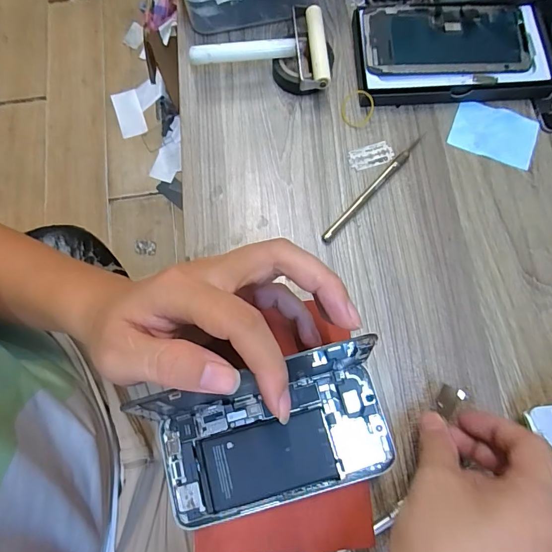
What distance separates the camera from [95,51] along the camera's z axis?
49.16 inches

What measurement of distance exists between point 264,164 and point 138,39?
3.876 ft

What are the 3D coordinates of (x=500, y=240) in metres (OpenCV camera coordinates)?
(0.192, -0.031, 0.343)

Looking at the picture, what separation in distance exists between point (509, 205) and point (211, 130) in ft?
0.90

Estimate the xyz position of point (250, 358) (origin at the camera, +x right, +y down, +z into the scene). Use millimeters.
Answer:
(-12, 40, 193)

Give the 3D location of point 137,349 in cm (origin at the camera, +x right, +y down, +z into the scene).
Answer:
(-6.9, 3.6, 19.5)

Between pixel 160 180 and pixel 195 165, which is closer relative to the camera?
pixel 195 165

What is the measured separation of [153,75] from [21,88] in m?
0.48

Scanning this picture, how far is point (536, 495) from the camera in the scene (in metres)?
0.20

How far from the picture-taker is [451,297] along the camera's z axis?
333 mm

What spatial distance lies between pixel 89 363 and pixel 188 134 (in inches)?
10.55

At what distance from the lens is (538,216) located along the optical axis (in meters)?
0.34

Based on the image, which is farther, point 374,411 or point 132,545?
point 132,545

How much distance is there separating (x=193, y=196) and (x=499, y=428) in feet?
0.95

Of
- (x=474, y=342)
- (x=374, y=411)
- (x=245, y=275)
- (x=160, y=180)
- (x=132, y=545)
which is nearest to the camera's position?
(x=245, y=275)

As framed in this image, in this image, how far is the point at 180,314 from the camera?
20.5cm

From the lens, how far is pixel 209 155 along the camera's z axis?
1.184ft

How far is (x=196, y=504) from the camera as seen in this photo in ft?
0.83

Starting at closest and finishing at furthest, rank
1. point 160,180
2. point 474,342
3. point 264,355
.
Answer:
point 264,355 → point 474,342 → point 160,180

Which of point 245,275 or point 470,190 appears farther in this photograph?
point 470,190

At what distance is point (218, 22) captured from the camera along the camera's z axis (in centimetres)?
38.0

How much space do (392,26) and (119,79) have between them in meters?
1.11

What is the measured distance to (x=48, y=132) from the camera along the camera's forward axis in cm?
119.8
